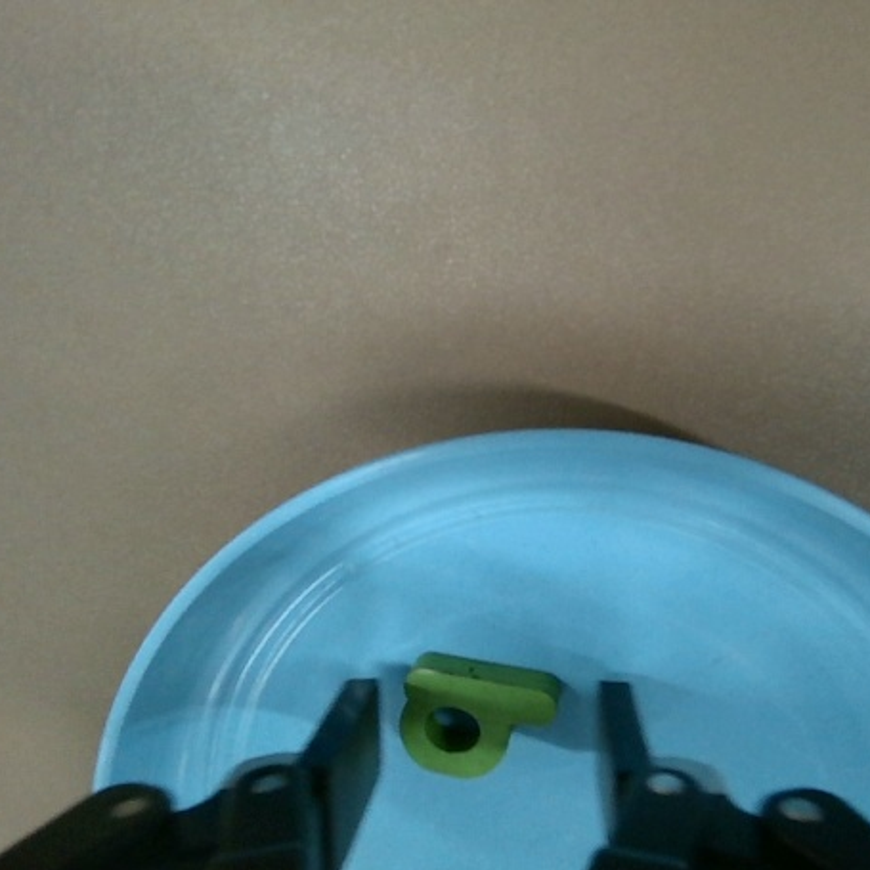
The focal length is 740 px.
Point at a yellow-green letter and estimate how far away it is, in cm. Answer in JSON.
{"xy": [473, 712], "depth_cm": 15.6}
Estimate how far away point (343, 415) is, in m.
0.156
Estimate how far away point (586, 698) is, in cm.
16.1
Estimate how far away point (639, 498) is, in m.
0.143
